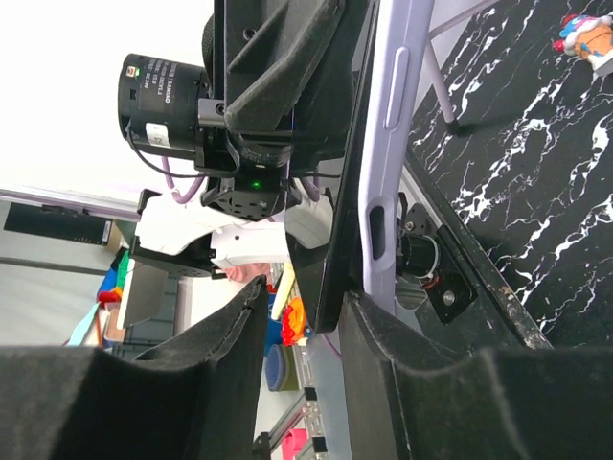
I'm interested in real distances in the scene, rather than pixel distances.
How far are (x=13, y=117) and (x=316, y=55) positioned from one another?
2.398ft

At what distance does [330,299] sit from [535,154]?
0.42m

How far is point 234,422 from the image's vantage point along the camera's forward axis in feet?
0.24

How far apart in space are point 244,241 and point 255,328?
0.42 m

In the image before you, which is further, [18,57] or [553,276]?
[18,57]

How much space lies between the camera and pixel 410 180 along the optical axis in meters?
0.66

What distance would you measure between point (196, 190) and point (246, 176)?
9.7 cm

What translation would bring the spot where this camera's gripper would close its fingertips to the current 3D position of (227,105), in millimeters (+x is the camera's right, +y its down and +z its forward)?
(-31, -71, 2)

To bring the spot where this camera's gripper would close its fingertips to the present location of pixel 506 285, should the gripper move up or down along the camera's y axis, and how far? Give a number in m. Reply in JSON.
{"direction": "down", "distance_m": 0.041}

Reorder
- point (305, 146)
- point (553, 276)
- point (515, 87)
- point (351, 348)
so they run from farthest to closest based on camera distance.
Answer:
point (515, 87)
point (553, 276)
point (305, 146)
point (351, 348)

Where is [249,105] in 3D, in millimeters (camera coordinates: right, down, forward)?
(-21, -47, 137)

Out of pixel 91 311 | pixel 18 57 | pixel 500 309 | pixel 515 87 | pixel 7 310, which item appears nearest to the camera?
pixel 500 309

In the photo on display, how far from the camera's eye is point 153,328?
2.41m

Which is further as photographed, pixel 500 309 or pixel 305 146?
pixel 500 309

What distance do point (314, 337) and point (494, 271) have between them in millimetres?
532

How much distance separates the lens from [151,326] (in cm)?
241.9

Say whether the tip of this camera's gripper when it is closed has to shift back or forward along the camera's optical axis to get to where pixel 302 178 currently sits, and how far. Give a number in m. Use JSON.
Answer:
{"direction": "forward", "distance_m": 0.024}

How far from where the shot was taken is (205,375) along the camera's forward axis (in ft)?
0.18

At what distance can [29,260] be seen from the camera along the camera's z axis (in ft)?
9.24

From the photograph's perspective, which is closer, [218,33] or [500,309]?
[218,33]

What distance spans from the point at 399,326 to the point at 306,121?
8.9cm

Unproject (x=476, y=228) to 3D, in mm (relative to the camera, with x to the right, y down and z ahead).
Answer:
(227, -7, 502)

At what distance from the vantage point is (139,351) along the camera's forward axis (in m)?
2.26

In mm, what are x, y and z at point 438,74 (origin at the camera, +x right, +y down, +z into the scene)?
(170, -207, 484)

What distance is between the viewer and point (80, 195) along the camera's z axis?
0.72 meters

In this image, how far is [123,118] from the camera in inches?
8.94

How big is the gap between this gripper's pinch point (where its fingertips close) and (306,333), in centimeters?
79.6
